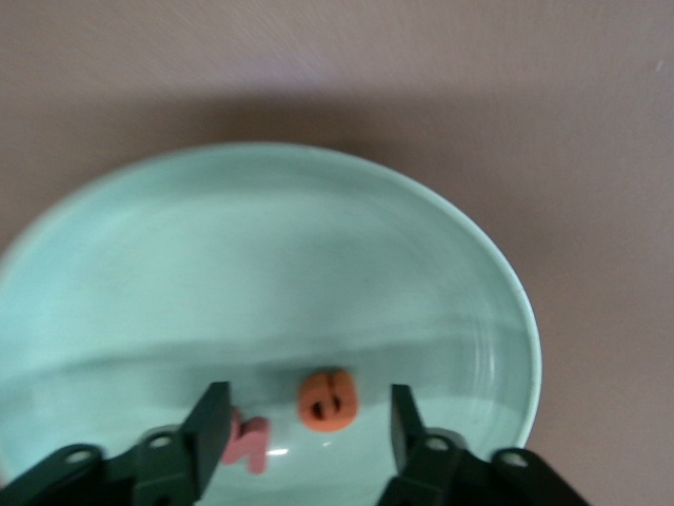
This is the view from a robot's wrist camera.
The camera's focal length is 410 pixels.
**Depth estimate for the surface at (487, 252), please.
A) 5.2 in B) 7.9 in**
A) 5.2 in

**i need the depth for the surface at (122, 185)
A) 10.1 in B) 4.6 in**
B) 4.6 in

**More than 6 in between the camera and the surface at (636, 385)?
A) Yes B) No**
A) Yes

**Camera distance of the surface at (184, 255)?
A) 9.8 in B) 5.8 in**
B) 5.8 in

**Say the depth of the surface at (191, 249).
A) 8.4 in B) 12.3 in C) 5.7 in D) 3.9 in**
C) 5.7 in

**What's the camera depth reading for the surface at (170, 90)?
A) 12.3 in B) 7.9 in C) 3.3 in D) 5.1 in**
D) 5.1 in

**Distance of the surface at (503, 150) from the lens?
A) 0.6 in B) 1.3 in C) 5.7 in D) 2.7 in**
C) 5.7 in

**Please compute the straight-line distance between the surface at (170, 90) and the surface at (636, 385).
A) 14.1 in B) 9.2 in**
B) 9.2 in

